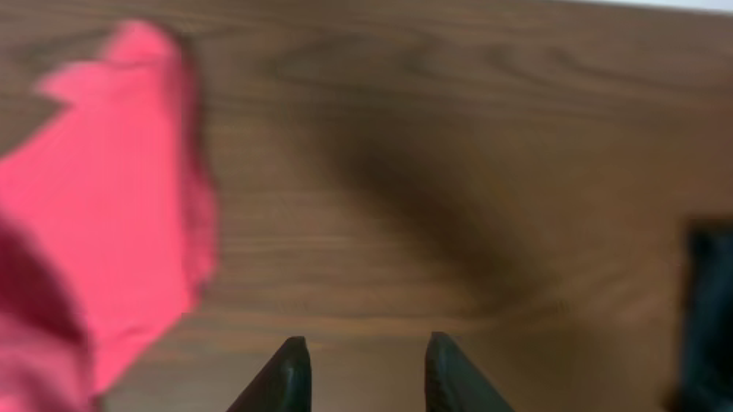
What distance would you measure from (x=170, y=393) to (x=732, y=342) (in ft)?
1.534

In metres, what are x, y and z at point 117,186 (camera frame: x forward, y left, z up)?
(0.366, 0.193, 0.015)

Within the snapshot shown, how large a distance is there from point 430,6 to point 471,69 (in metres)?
0.081

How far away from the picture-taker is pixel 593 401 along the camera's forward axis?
1.324ft

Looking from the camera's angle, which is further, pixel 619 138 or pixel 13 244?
pixel 619 138

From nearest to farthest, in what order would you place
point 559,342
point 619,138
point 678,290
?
point 559,342, point 678,290, point 619,138

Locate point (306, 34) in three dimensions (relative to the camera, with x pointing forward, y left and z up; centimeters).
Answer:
(44.8, 5.7, 16.4)

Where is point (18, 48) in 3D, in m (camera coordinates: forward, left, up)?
(0.389, 0.290, 0.131)

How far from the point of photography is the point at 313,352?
1.212 feet

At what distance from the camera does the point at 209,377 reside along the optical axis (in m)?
0.349

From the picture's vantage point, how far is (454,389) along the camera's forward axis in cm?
7.1

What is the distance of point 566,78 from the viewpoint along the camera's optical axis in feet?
1.633

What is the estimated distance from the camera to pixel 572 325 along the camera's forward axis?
420 mm

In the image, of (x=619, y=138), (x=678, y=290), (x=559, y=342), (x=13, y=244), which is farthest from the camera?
(x=619, y=138)

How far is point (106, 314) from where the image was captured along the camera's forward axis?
13.62 inches

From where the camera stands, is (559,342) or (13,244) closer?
(13,244)

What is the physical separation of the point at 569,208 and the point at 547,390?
0.168 metres

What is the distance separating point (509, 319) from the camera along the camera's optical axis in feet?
1.343

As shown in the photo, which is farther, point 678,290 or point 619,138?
point 619,138

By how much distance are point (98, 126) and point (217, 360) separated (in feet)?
0.677

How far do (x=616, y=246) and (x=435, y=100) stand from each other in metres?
0.223

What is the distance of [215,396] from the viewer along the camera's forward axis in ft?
1.137

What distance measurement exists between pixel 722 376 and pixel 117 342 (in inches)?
19.20
